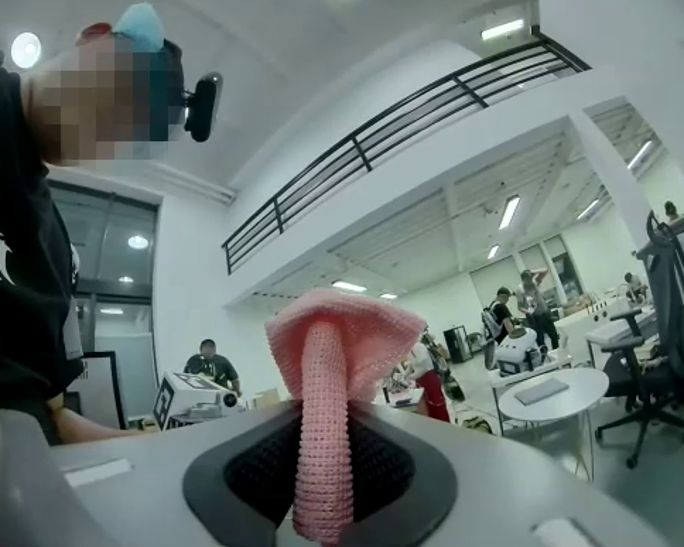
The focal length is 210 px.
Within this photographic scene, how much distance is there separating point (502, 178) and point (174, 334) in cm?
545.7

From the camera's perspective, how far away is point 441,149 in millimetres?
1987

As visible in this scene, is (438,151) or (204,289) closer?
(438,151)

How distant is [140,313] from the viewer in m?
2.553

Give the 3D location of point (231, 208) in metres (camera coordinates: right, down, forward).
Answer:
(-2.463, -1.506, 4.385)

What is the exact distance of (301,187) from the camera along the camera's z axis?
3063 mm

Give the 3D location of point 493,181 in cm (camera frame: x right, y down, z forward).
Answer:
(220.8, -136.1, 270.3)

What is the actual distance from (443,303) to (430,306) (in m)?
0.424

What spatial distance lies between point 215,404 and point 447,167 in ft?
7.982

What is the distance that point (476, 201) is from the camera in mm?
2999

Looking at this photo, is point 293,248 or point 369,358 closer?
point 369,358

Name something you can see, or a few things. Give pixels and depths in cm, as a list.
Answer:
- cloth [328,349]: 9.2 cm

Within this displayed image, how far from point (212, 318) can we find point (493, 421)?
454.1 centimetres

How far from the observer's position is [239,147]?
361.7cm

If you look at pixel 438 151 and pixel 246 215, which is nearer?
pixel 438 151

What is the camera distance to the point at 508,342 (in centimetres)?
167.2

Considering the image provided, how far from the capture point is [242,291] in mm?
3292

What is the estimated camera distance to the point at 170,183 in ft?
11.231
